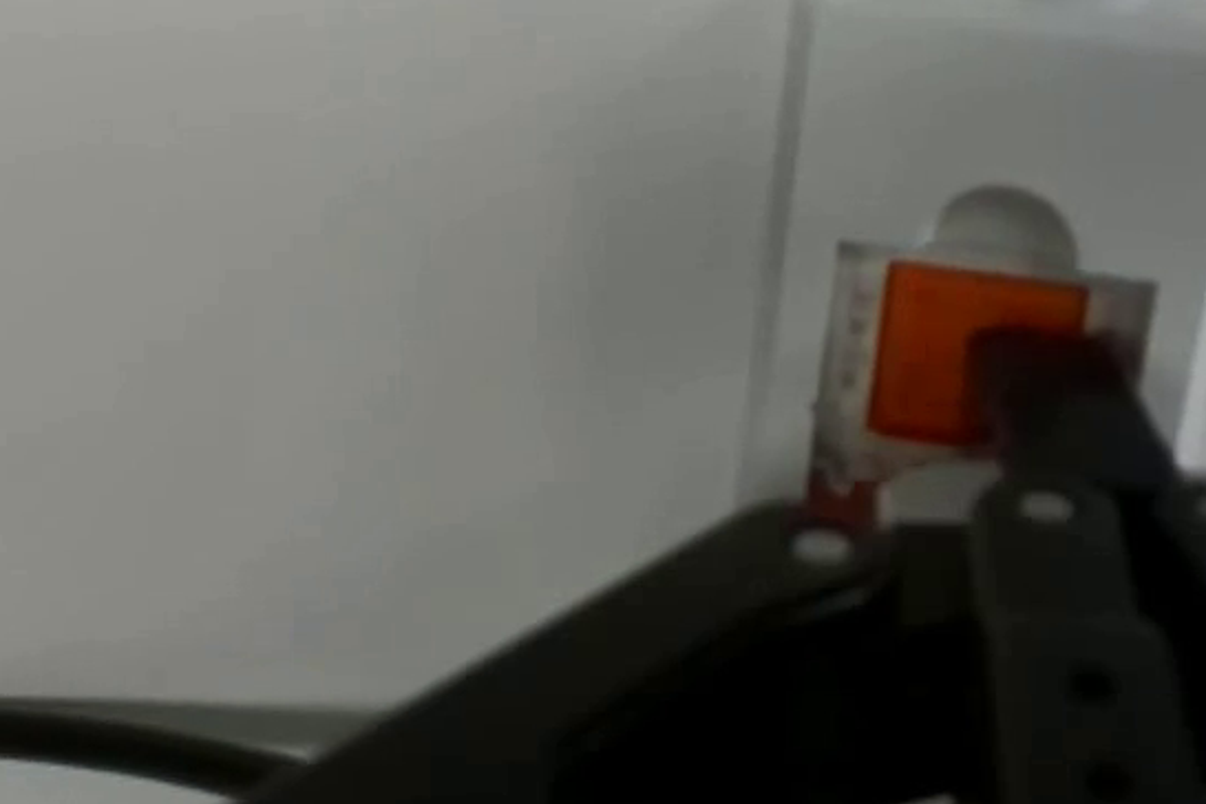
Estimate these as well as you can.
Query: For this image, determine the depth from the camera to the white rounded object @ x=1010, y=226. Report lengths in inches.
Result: 6.4 inches
